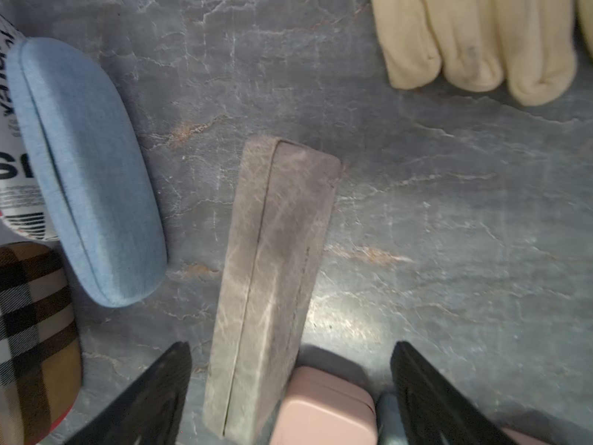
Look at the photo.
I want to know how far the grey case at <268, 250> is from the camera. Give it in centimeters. 11.9 centimeters
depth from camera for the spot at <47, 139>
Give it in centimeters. 12.7 centimeters
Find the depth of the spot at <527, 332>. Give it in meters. 0.171 meters
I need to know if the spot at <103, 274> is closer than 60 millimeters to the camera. No
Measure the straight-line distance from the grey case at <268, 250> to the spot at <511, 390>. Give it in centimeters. 19.6 centimeters
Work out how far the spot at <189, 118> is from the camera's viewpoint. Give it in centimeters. 17.8 centimeters
